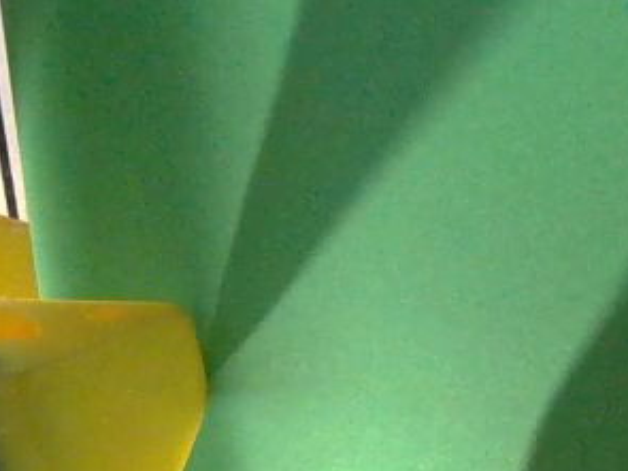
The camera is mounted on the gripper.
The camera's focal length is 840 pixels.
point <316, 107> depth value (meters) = 0.096
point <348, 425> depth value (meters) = 0.101
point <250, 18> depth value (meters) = 0.102
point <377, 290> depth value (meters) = 0.094
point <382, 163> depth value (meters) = 0.091
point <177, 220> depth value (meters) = 0.118
